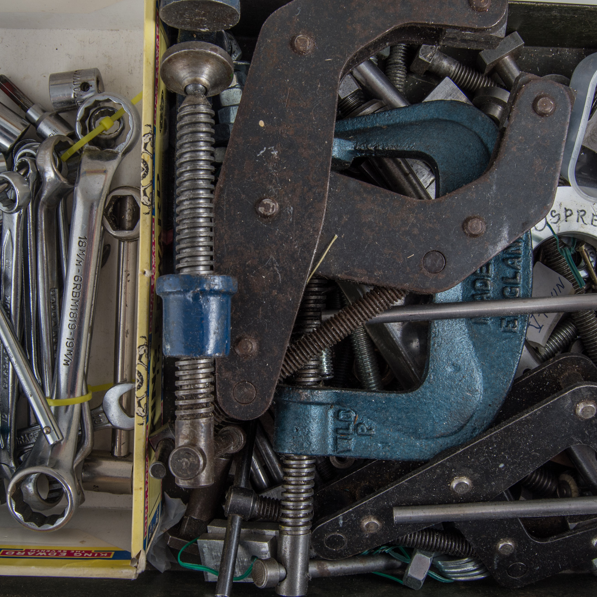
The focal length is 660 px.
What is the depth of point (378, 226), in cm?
22.9
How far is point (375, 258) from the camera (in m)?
0.23
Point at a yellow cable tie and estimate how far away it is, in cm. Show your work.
Location: (98, 129)
Edge pixels: (61, 159), (142, 93)
Size in pixels = √((142 - 61)² + (159 - 93)²) = 104 px
Real size ≈ 4.5 cm
Depth = focal length × real size / size in pixels = 660 × 4.5 / 104 = 28.6 cm
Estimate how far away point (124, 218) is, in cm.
29.0
